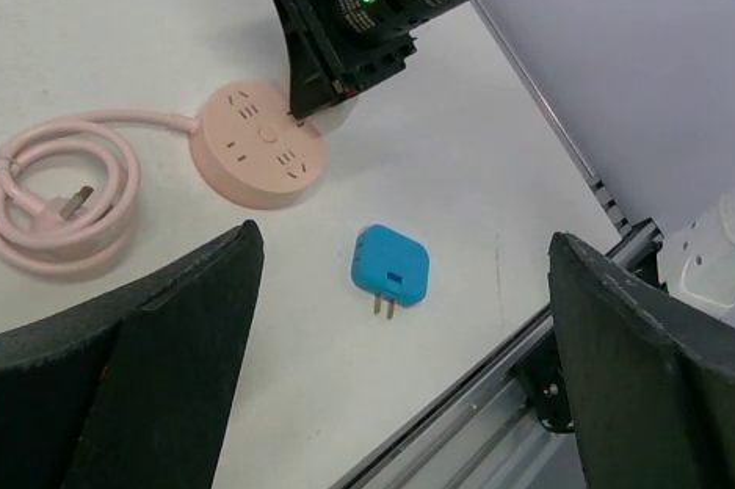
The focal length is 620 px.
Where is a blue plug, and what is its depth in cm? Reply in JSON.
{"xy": [391, 267], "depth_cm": 49.9}
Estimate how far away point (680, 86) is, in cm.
76.3
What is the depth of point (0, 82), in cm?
39.3
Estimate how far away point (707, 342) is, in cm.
8.2
